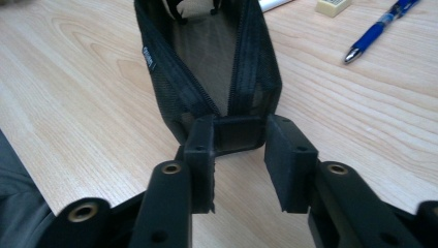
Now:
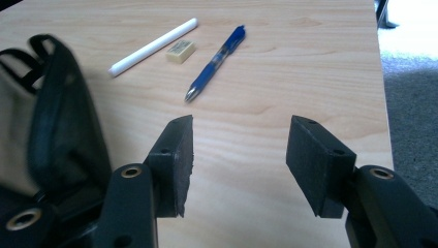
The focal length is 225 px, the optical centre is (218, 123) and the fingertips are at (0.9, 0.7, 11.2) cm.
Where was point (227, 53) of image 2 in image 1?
[397, 15]
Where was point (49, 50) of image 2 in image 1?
out of view
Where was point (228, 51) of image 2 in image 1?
[400, 13]
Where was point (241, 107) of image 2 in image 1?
[415, 85]
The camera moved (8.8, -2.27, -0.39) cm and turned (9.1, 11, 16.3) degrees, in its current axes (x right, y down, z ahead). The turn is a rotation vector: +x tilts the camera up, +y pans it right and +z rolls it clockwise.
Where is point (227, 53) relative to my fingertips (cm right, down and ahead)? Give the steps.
Same point in image 1: (397, 15)
Lens distortion: small
With the camera's turn undone = (397, 15) rotated by (-9.1, -11, -16.3) degrees = (301, 32)
Parallax in x = 301 − 227 = 74 px
Pixels from centre = 301 − 218 = 83 px
Depth = (focal length × move right − pixels from centre × move ahead) ÷ parallax = (225 × 8.8 − 83 × (-0.39)) ÷ 74 = (1980 − (-32.37)) ÷ 74 = 2012.37 ÷ 74 = 27.2 cm
Right of the camera = (x − centre x) × depth ÷ focal length = (227 − 218) × 27.2 ÷ 225 = 1.1 cm
Down from the camera = (y − centre y) × depth ÷ focal length = (53 − 123) × 27.2 ÷ 225 = -8.5 cm
From the fingertips = (right, down, depth) − fingertips = (1.1, -8.5, 27.2) − (0.9, 0.7, 11.2) = (0.2, -9.2, 16.0) cm
Between the fingers? no
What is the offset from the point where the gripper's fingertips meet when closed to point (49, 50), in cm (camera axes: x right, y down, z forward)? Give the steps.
Same point in image 1: out of view, so can't triangulate
Depth by eye ≈ 24.3 cm
Right of the camera ≈ -18.5 cm
Down from the camera ≈ -8.0 cm
From the fingertips = (right, down, depth) − fingertips = (-18.5, -8.0, 24.3) − (0.9, 0.7, 11.2) = (-19.4, -8.7, 13.1) cm
Between the fingers? no
